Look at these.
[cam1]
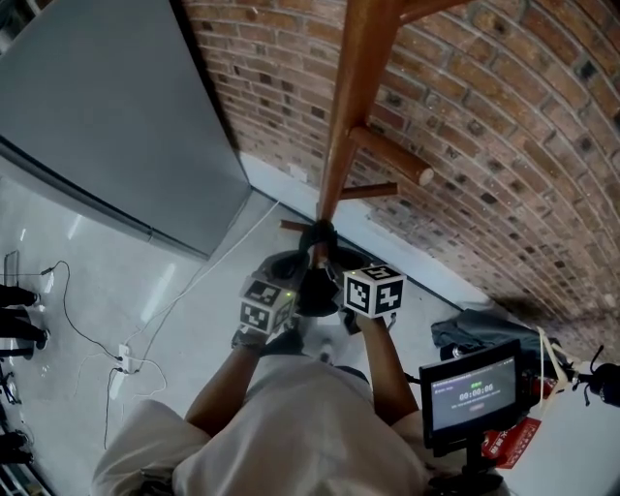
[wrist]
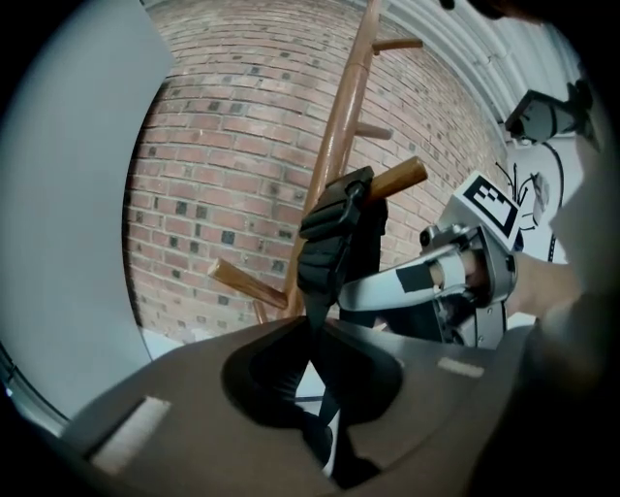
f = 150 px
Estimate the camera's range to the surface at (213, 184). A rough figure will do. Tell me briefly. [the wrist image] I'd estimate 0.38m.
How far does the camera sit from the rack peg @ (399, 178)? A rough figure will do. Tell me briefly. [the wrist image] Roughly 0.08m.
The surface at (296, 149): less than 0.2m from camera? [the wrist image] no
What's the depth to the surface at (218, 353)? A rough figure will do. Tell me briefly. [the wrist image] Roughly 0.05m.
